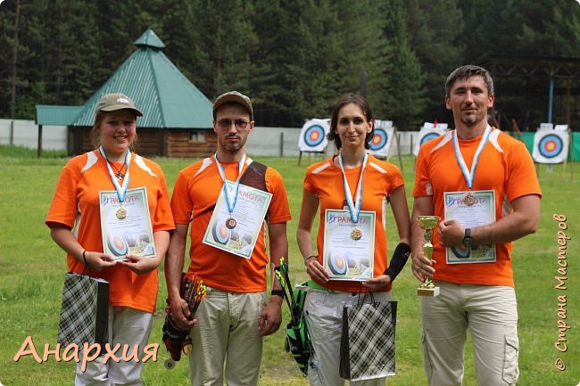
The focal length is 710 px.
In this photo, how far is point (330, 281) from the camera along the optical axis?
3449mm

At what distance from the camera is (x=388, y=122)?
24.8 metres

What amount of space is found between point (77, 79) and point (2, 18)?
17.7 ft

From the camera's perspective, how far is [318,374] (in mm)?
3465

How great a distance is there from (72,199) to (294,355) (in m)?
1.33

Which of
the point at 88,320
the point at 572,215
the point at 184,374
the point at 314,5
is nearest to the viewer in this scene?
the point at 88,320

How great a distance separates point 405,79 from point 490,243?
152 feet

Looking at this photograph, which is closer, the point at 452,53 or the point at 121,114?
the point at 121,114

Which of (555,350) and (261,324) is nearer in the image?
(261,324)

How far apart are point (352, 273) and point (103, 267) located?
1175 millimetres

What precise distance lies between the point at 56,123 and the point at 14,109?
14.1 metres

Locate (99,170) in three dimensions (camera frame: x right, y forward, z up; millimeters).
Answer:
(-935, 3471, 109)

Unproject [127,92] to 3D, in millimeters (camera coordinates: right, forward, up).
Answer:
(-6651, 28891, 4118)

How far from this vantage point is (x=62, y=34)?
42062mm

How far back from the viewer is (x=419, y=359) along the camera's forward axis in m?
5.36

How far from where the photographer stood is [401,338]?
5816 millimetres

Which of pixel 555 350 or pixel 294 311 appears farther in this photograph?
pixel 555 350

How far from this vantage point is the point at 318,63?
44.0m

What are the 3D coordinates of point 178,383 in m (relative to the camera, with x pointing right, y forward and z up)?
(-0.75, 4.75, -1.28)

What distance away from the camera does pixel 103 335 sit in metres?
3.35

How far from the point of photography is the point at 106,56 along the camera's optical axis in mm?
42906

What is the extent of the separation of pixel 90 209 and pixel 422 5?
5919cm

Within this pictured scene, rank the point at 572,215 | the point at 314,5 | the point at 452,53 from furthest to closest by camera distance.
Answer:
the point at 452,53, the point at 314,5, the point at 572,215
